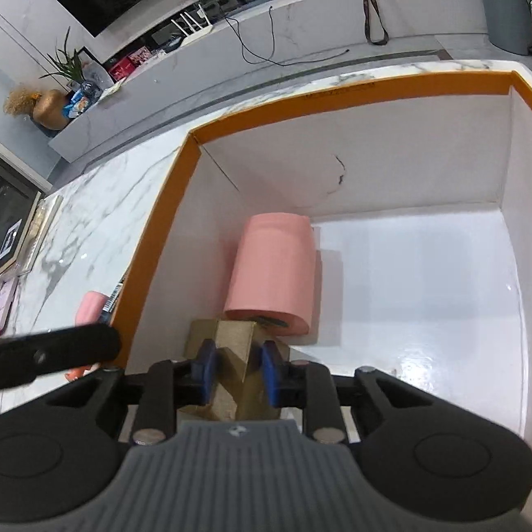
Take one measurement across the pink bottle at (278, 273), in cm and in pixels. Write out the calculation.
Actual span: about 5.2 cm
Edge pixels: (234, 265), (315, 280)
Apparent span = sqrt((315 - 234)^2 + (280 - 265)^2) = 82 px
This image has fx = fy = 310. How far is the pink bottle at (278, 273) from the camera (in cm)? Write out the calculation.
Depth = focal length * actual span / apparent span = 310 * 5.2 / 82 = 19.7 cm
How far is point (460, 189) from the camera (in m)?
0.160
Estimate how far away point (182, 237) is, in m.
0.178
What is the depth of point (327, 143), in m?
0.165
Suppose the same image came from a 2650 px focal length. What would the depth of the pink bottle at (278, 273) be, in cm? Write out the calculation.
Depth = focal length * actual span / apparent span = 2650 * 5.2 / 82 = 168.0 cm
